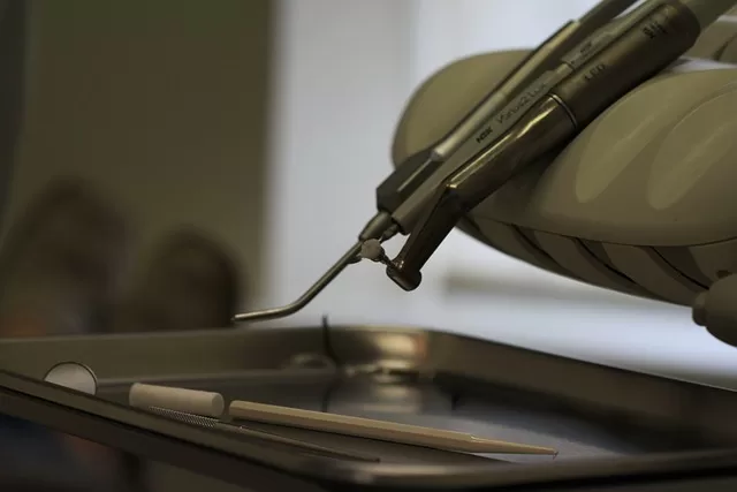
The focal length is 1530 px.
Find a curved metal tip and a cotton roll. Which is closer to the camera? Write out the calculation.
Curved metal tip: at (308, 293), depth ≈ 63.0 cm
Cotton roll: at (176, 399), depth ≈ 56.7 cm
Compare the depths: 56.7 < 63.0
Closer to the camera: cotton roll
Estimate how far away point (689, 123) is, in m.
0.532
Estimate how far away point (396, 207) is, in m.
0.600
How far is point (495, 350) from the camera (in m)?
0.661
